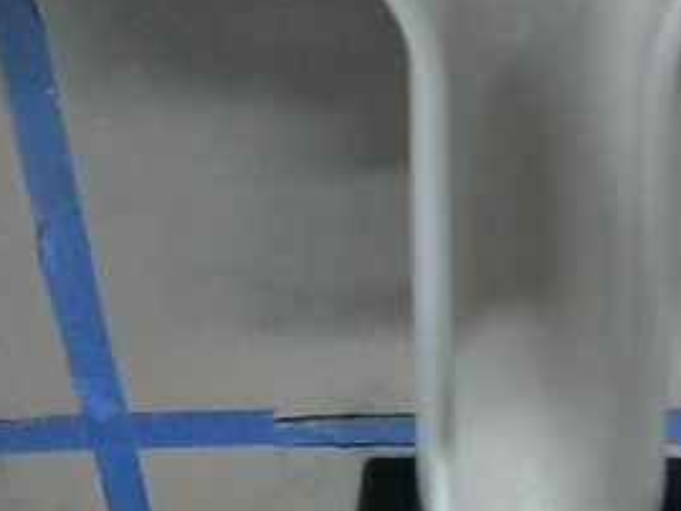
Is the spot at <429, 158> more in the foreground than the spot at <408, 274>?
Yes
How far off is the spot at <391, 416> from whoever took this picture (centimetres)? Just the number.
24.5
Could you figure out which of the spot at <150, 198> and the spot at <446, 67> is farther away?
spot at <150, 198>
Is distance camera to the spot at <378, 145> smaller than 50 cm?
Yes
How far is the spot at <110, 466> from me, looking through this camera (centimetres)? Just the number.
25.5
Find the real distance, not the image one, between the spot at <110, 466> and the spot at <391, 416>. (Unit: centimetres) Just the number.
6.1
